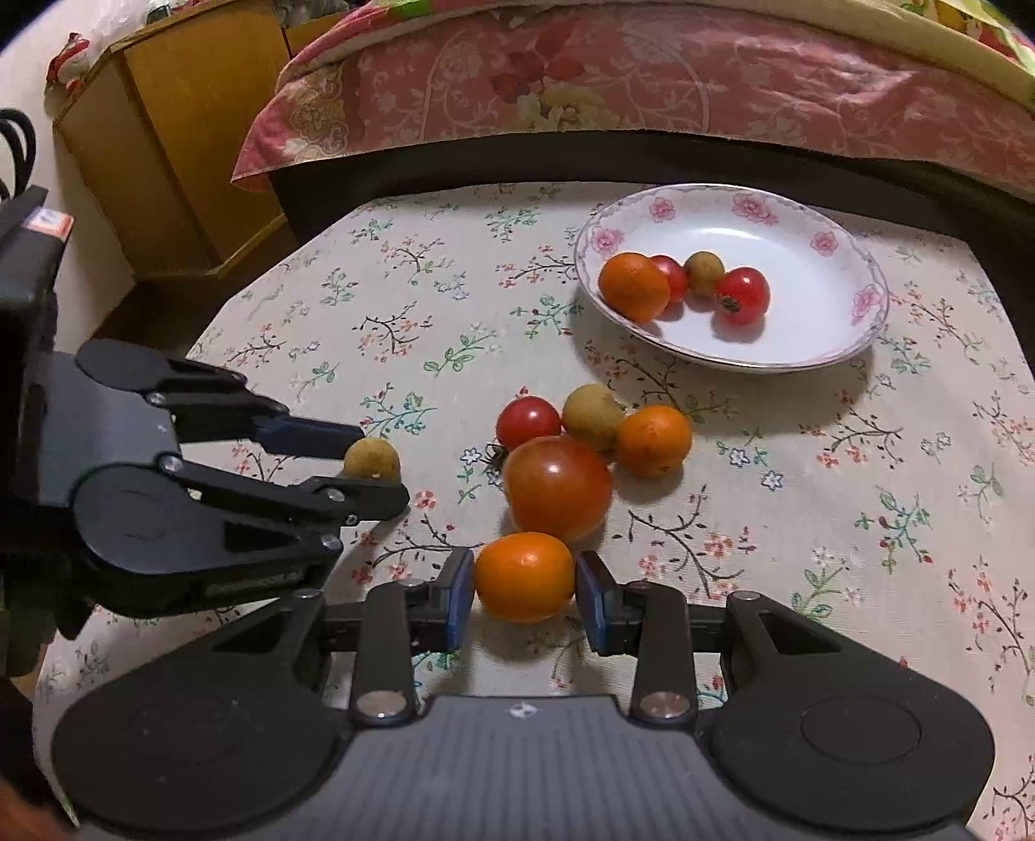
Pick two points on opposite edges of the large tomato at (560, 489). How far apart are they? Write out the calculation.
Actual span ~ 3.9 cm
Endpoints: (504, 489), (611, 489)
Apparent span = 611 - 504 = 107 px
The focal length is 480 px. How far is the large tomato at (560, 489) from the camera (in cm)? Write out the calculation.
Distance from the camera = focal length * actual span / apparent span = 480 * 3.9 / 107 = 17.5 cm
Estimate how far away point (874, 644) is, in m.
0.14
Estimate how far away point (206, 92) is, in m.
0.51
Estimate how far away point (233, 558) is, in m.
0.11
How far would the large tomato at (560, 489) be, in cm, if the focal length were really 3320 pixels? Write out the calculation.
Distance from the camera = focal length * actual span / apparent span = 3320 * 3.9 / 107 = 121.0 cm
